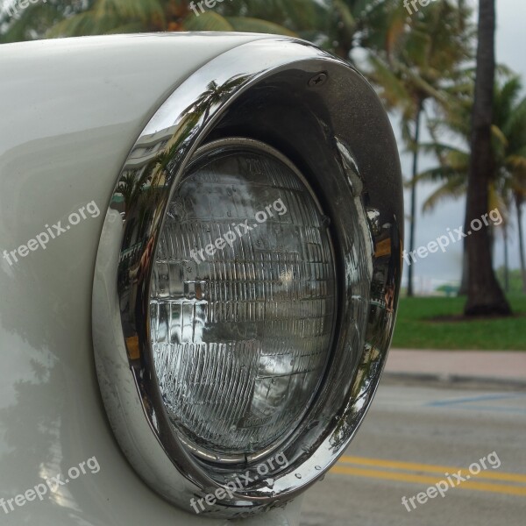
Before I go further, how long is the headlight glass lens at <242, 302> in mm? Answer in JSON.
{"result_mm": 175}
